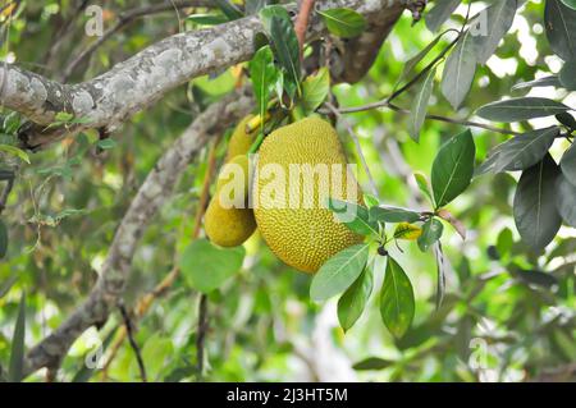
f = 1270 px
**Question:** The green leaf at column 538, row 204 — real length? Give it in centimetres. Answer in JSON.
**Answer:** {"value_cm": 17.7}

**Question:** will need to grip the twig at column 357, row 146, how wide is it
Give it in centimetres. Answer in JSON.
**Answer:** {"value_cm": 0.7}

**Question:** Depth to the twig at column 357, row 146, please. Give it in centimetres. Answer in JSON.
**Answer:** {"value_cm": 252.9}

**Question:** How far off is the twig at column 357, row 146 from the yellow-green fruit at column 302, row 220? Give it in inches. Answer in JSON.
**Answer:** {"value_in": 8.6}

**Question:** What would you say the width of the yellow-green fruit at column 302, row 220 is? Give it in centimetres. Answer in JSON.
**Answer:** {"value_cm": 20.6}

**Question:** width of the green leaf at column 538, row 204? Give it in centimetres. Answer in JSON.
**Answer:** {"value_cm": 8.1}

